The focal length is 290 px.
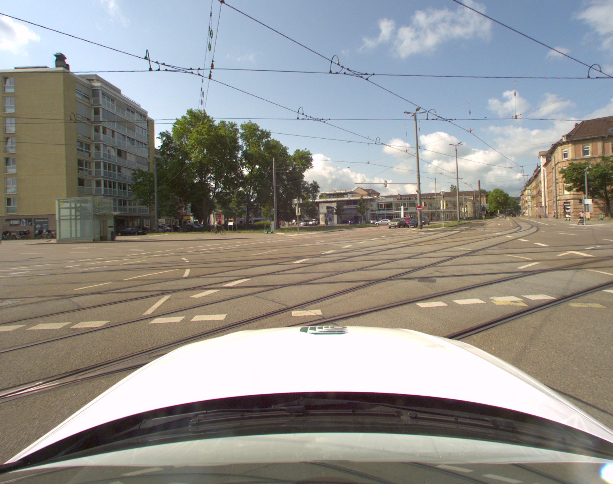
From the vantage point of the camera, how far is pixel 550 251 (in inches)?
419

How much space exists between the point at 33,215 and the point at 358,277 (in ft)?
169

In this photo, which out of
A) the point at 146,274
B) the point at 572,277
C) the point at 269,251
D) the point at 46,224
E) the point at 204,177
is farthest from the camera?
the point at 204,177

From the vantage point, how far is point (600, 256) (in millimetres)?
9232

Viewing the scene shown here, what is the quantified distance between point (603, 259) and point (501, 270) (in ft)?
13.0

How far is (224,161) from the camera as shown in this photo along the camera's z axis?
1711 inches

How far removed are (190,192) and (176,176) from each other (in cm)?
1208

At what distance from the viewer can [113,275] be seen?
976cm

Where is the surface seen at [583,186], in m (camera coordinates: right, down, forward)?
(48.67, -9.54, 47.62)

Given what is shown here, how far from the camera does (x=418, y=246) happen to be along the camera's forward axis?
588 inches

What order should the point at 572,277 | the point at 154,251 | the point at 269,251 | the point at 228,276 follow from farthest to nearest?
1. the point at 154,251
2. the point at 269,251
3. the point at 228,276
4. the point at 572,277

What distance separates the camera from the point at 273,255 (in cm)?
1326

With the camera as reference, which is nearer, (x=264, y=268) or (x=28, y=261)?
(x=264, y=268)

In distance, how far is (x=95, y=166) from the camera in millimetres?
44806

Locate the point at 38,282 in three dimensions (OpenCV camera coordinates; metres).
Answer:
(-8.00, 1.17, 9.17)

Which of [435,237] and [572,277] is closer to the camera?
[572,277]

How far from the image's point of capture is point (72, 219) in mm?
28709

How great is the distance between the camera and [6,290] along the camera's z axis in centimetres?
800

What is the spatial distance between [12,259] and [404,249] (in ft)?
71.2

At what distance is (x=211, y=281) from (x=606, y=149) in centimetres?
7495

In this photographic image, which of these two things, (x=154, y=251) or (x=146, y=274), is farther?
(x=154, y=251)

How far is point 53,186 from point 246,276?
4687cm

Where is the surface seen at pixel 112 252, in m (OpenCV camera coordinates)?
(-12.07, 0.60, 18.73)
